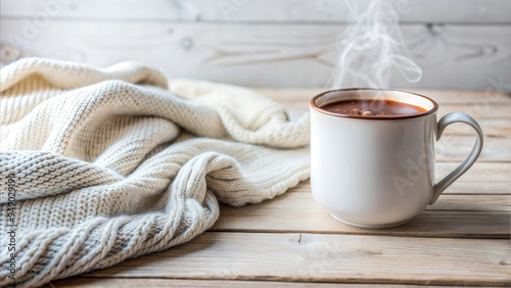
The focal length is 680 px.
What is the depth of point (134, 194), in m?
0.475
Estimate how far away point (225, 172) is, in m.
0.505
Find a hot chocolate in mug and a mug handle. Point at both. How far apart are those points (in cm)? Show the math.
Hot chocolate in mug: at (379, 154), depth ≈ 44.9 cm
Mug handle: at (467, 160), depth ≈ 47.5 cm
Offset in the image plane ≈ 6.6 cm
Depth offset = 47.5 - 44.9 = 2.6 cm
Distance = sqrt(offset in the image plane^2 + depth offset^2) = sqrt(6.6^2 + 2.6^2) = 7.1 cm
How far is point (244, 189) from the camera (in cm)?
50.8
